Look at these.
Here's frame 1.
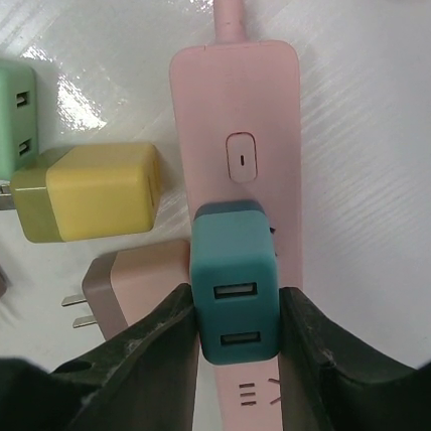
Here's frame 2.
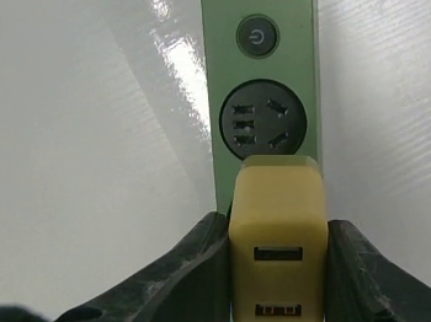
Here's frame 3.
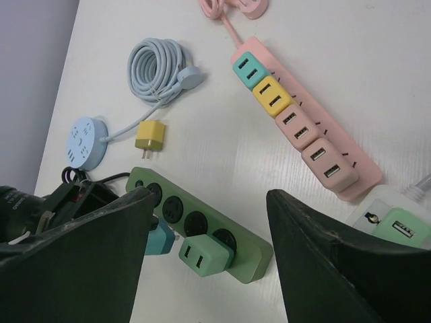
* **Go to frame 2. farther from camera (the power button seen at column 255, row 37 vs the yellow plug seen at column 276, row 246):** The power button.
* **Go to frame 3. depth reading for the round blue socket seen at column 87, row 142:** 509 mm.
